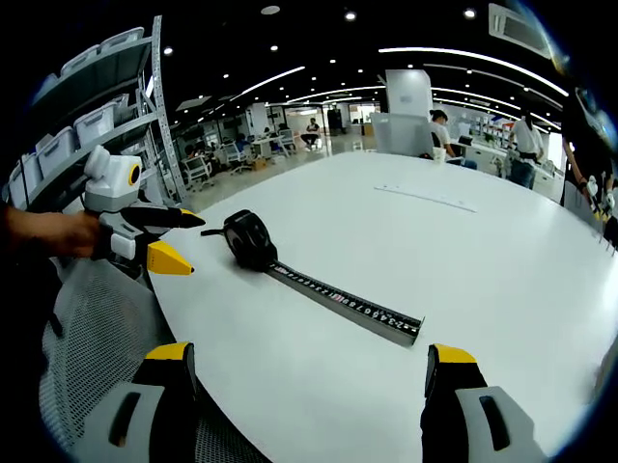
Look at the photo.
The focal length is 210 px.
Along the optical axis, what's the offset from the point at 213,368 to the point at 316,124? No need to be exact. Use a full sentence. From the viewpoint, the point at 316,124 is farther than the point at 213,368 by approximately 4.6 meters.
Along the optical axis, what's the offset from the point at 302,316 to the point at 233,123? No need to be exact. Use a full sentence. From the viewpoint, the point at 233,123 is farther than the point at 302,316 by approximately 4.5 meters.
Along the optical axis, what's the offset from the point at 264,307 to the point at 292,162? No need to be exact. Use a full sentence. From the viewpoint, the point at 292,162 is farther than the point at 264,307 by approximately 4.0 meters.
